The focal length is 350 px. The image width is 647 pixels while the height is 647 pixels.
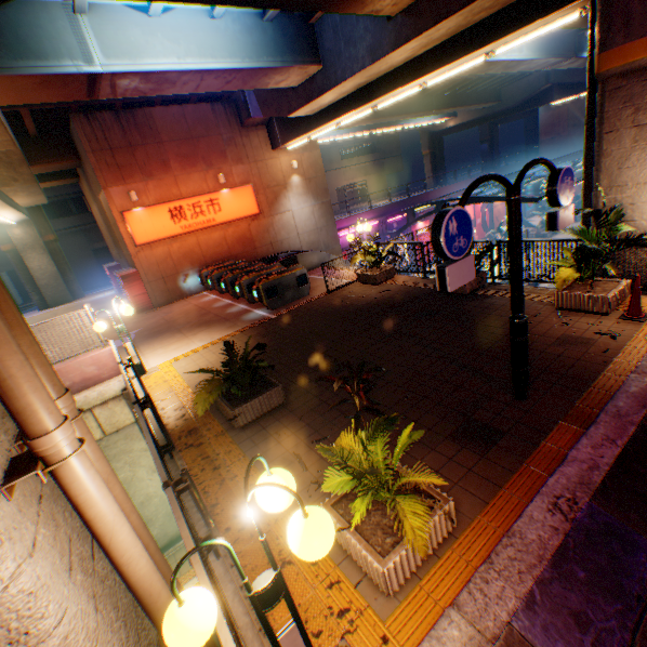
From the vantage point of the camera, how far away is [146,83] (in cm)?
1032

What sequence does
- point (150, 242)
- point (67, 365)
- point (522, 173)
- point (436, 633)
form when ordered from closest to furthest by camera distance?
point (436, 633), point (522, 173), point (67, 365), point (150, 242)

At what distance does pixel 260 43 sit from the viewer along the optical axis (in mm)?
11069

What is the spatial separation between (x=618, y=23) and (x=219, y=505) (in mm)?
11219

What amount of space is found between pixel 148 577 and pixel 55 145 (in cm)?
2157

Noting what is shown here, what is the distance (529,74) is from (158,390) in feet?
141

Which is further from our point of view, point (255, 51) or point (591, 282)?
point (255, 51)

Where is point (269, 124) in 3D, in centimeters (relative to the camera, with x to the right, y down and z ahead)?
(-291, -1087, 1893)

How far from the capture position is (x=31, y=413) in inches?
79.7

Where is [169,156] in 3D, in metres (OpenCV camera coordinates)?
(-7.47, -8.12, 16.91)

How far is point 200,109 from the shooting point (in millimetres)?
17318

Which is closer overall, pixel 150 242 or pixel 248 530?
pixel 248 530

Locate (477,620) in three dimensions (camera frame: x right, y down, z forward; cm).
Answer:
(132, 254, 296)

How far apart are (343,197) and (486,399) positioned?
54.3 metres

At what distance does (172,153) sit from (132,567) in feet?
61.0

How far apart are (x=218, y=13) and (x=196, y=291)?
12005mm

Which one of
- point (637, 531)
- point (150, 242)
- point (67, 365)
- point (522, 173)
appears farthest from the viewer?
point (150, 242)

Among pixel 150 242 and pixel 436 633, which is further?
pixel 150 242

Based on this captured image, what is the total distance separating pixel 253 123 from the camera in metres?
18.5

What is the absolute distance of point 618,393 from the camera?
4932mm

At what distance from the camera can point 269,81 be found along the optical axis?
12693 millimetres

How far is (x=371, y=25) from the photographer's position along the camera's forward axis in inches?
402

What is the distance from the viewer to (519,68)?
69.7 ft
